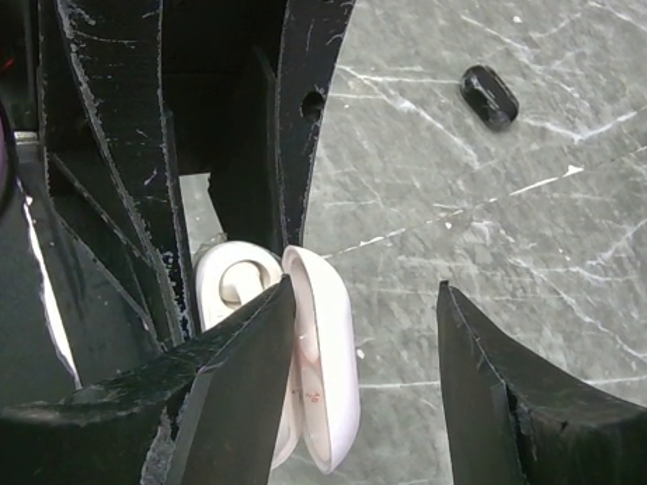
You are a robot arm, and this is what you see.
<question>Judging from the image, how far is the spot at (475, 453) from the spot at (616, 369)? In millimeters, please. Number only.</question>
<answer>495</answer>
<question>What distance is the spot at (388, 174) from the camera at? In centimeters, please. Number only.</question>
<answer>49.5</answer>
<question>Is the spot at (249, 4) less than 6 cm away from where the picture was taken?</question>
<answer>no</answer>
